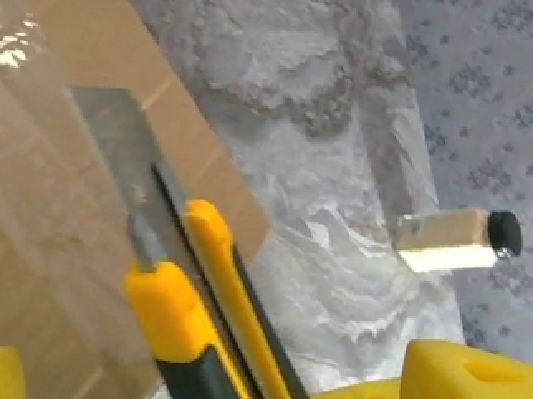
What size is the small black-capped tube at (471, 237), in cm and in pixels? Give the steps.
Real size ≈ 11.3 cm
Opposite edges: (395, 246), (520, 232)
Size in the image = √((520 − 395)² + (246 − 232)²) = 126 px
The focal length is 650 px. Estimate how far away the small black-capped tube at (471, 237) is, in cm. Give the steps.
Depth = focal length × real size / size in the image = 650 × 11.3 / 126 = 58.3 cm
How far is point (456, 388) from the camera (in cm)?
7.3
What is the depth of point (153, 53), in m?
0.233
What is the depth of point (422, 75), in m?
0.813
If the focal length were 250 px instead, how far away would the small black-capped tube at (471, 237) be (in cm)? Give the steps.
Depth = focal length × real size / size in the image = 250 × 11.3 / 126 = 22.4 cm
